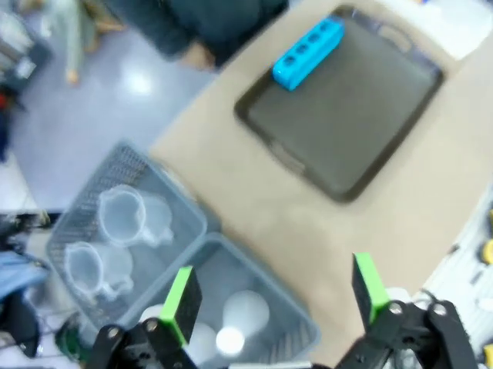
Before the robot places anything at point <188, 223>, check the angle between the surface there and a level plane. 1 deg
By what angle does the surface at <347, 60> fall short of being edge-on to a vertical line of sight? 89 deg
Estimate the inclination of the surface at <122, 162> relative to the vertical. 0 deg
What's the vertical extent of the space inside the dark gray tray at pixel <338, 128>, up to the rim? 2 cm
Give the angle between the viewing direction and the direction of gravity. 13 deg
